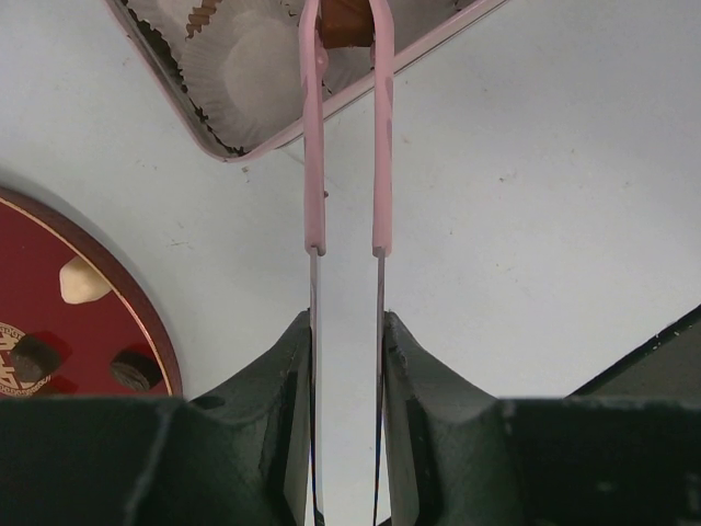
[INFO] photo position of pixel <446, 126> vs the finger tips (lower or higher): Higher.
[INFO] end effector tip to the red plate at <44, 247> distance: 24.8 cm.
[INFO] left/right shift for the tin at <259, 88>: 4.7 cm left.
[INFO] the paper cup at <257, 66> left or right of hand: Left.
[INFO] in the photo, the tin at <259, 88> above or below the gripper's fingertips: Above.
